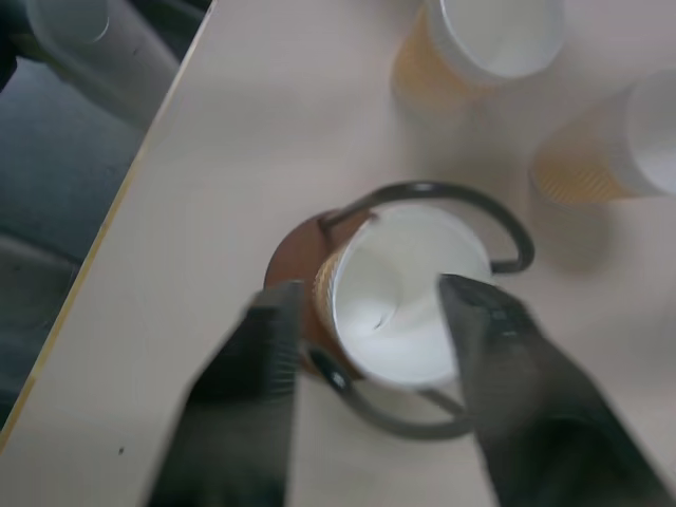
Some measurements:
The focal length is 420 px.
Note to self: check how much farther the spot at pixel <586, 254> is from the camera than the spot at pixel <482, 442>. 243 mm
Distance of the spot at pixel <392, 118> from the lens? 279 mm
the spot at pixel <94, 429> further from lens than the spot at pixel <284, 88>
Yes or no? no
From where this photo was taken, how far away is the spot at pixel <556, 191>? 277 mm
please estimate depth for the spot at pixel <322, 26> 271 mm
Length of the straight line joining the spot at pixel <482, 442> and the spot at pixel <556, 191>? 253 mm
